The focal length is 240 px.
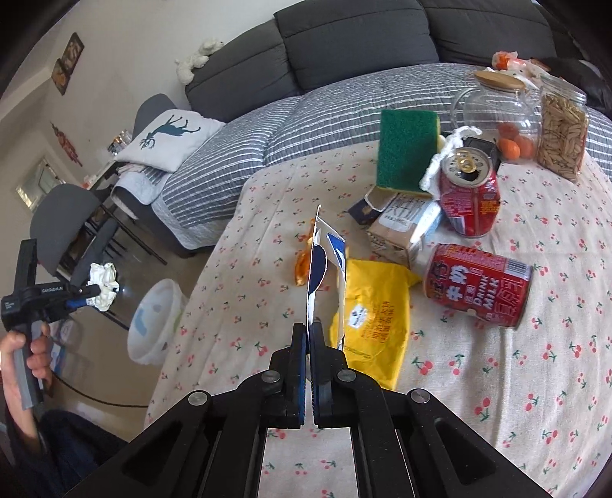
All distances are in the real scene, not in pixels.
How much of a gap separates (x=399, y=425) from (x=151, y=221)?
1.095 metres

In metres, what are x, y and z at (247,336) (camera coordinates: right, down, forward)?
(-0.067, 0.075, 0.251)

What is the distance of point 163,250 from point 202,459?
5.108 ft

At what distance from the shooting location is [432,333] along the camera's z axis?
17.5cm

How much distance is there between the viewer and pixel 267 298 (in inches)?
10.77

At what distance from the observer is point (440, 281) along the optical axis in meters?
0.158

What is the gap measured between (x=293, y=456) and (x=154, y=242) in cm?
179.5

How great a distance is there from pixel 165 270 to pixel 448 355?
1335 millimetres

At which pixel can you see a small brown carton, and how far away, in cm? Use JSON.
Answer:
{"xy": [402, 234], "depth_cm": 20.3}

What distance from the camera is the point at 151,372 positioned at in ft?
2.450

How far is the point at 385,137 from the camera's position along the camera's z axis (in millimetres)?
198

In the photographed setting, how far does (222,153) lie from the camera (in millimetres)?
570

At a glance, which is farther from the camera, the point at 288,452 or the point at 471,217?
the point at 471,217

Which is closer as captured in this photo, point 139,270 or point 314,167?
point 314,167

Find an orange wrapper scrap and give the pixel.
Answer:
(302, 264)

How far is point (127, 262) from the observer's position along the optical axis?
1.614m

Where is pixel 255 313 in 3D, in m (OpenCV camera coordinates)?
(-0.061, 0.051, 0.267)

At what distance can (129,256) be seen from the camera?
5.507 feet

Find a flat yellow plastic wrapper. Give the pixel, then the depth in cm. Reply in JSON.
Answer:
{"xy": [377, 307], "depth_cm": 20.3}

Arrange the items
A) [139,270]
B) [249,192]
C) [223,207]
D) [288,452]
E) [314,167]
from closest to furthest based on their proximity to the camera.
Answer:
[288,452]
[314,167]
[249,192]
[223,207]
[139,270]
